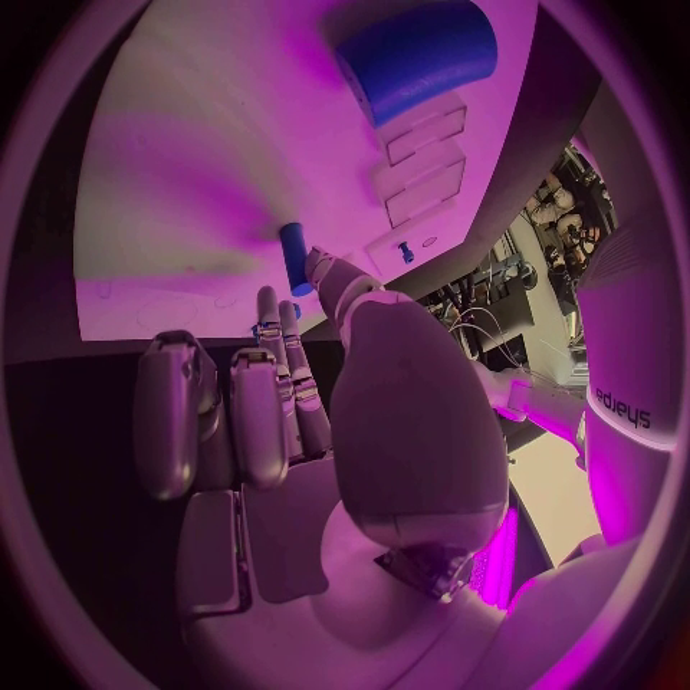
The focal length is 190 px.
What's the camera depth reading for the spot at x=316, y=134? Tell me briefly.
The spot at x=316, y=134 sits about 0.078 meters away.

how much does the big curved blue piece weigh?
Can't tell from a photo.

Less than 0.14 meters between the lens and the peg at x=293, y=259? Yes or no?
yes

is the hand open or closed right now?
It looks partly open, with the thumb and fingers not fully closed.

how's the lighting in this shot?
There's a strong purple-magenta cast over most of the scene, with dark edges around the round view.

